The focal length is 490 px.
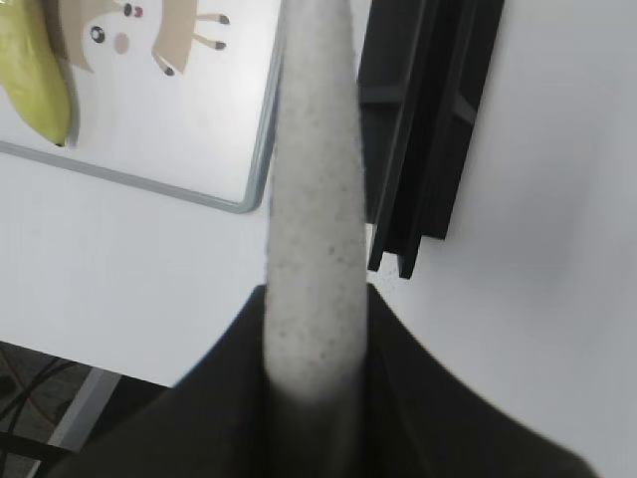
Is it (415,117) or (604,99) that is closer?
(415,117)

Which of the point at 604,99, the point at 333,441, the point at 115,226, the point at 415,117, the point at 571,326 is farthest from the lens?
the point at 115,226

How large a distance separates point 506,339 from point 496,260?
57mm

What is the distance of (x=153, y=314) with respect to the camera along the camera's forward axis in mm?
374

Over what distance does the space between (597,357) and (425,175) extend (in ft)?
0.742

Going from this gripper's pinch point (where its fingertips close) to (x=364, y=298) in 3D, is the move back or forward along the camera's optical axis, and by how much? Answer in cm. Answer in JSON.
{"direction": "back", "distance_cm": 3.0}

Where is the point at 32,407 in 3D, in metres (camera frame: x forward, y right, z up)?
(1.372, -0.803, -0.522)

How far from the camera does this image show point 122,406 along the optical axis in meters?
0.753

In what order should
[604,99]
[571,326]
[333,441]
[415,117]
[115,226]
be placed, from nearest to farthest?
[333,441]
[415,117]
[604,99]
[571,326]
[115,226]

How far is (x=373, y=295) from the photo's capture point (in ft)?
0.363

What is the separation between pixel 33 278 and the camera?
1.248 ft

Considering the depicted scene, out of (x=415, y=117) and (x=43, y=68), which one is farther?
(x=43, y=68)

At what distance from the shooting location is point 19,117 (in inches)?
13.73

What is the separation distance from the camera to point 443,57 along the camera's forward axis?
189 mm

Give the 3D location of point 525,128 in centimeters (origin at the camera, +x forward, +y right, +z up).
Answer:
(31.2, 13.0, 5.8)

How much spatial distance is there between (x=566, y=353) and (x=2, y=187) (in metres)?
0.423

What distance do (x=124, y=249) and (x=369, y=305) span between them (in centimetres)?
30.5

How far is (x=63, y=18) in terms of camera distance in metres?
0.328

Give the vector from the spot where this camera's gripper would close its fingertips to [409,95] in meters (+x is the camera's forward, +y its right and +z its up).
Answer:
(0.075, 0.037, 0.076)

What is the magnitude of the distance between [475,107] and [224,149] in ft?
0.547

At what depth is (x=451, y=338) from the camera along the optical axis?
0.347m

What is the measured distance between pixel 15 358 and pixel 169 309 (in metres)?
1.241

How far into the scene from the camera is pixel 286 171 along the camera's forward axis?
8.8 centimetres

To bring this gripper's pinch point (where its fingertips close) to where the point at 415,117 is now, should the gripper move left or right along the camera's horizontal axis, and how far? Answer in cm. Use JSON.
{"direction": "right", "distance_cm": 3.9}

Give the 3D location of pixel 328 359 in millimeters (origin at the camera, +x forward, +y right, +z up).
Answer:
(83, 1, -24)

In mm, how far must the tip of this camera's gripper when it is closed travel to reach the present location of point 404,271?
105

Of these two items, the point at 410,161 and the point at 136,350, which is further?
the point at 136,350
